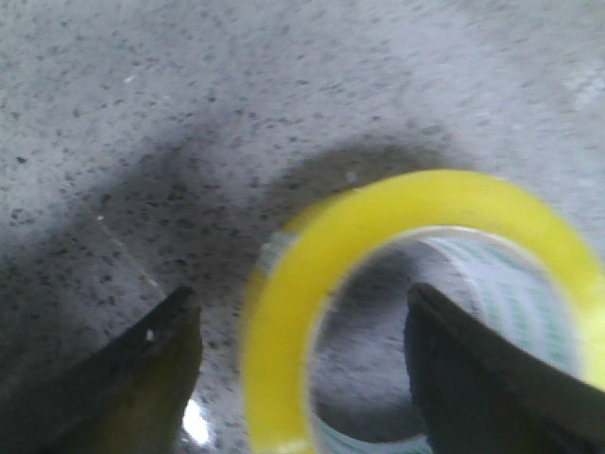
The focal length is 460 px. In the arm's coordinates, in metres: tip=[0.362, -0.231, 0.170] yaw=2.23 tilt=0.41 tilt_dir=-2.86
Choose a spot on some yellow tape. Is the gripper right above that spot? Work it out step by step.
Yellow tape: pixel (338, 231)
Going straight down, the gripper lands at: (300, 339)
Gap right in the picture ≈ 0.009 m
Gap up in the picture ≈ 0.027 m
Picture right, in the arm's axes = (cos(yaw), sin(yaw)) = (cos(2.23), sin(2.23)) = (-0.612, 0.790)
Picture up, in the arm's axes = (-sin(yaw), cos(yaw)) = (-0.790, -0.612)
Move = gap right × picture right + gap up × picture up = 0.009 × (-0.612, 0.790) + 0.027 × (-0.790, -0.612) = (-0.027, -0.009) m
New position = tip + move = (0.362, -0.231) + (-0.027, -0.009) = (0.335, -0.240) m
Length of the move = √((-0.027)² + (-0.009)²) = 0.028 m
Lined up (within 0.02 m)? 0.028 ≥ 0.02, so no
